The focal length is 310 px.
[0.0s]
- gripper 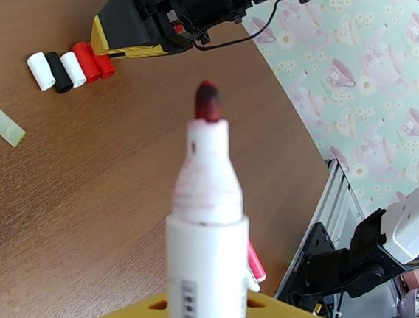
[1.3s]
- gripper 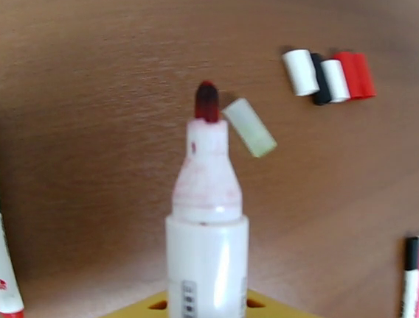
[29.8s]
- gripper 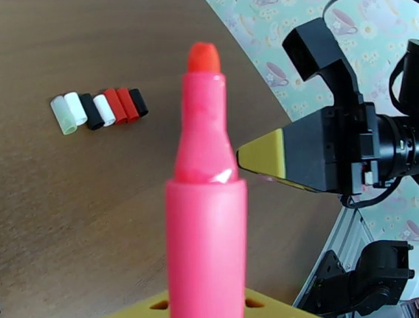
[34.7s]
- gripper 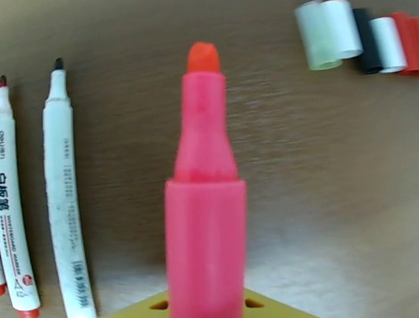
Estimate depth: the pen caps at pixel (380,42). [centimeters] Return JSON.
{"answer_cm": 14.7}

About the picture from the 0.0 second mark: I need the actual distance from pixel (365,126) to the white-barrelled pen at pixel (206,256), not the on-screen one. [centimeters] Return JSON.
{"answer_cm": 62.5}

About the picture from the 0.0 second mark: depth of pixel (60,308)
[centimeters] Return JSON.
{"answer_cm": 18.5}

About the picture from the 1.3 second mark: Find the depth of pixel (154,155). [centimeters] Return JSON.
{"answer_cm": 17.5}

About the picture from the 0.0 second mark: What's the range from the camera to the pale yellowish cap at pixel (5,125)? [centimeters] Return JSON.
{"answer_cm": 19.4}

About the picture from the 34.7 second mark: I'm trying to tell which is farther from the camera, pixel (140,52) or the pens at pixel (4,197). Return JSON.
{"answer": "pixel (140,52)"}

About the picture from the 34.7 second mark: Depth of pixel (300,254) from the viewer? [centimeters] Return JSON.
{"answer_cm": 14.9}

